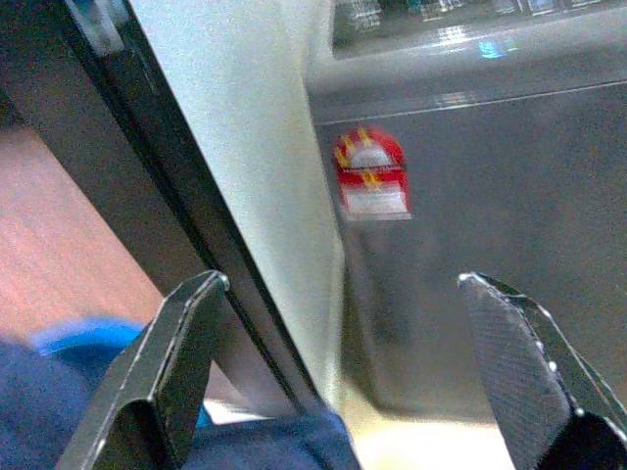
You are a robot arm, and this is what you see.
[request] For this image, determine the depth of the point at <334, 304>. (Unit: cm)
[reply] ~84.6 centimeters.
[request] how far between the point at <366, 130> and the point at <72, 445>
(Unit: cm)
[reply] ~40.3 centimeters.
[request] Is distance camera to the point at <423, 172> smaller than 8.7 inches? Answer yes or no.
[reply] No.
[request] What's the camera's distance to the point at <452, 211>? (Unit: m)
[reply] ~0.456 meters.
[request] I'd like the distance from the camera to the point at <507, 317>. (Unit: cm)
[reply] ~8.6 centimeters.
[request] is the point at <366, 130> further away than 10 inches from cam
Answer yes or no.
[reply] Yes.
